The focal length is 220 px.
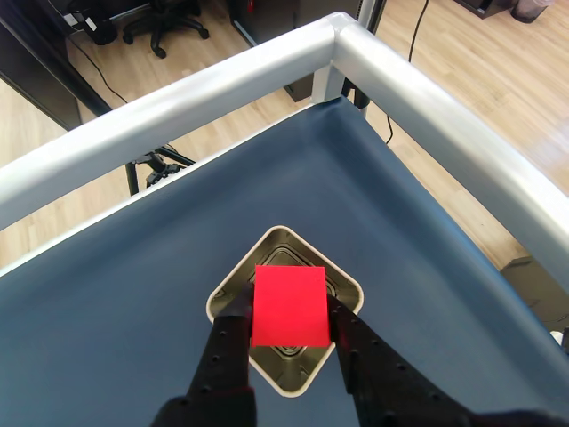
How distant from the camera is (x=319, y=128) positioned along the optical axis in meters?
0.236

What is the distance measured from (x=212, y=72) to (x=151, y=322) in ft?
0.730

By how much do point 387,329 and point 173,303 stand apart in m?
0.190

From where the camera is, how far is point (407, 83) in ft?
0.525

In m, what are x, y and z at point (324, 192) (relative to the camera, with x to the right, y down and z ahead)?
(0.046, -0.021, 0.219)

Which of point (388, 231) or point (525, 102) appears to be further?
point (525, 102)

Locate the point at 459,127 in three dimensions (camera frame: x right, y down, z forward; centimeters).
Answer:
(12.5, -5.9, 15.0)

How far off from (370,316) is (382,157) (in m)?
0.152

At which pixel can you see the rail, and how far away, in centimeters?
(444, 116), 15.2 centimeters

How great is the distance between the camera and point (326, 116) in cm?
23.9

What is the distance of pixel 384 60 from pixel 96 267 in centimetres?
31.4

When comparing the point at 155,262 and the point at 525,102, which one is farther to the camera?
the point at 525,102

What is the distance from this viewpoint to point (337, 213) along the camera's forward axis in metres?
0.213

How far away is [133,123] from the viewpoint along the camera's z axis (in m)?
0.163

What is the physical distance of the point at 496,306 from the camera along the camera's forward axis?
0.602ft

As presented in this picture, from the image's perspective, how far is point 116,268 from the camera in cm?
21.3

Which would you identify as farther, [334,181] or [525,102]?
[525,102]

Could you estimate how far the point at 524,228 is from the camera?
14.2 cm
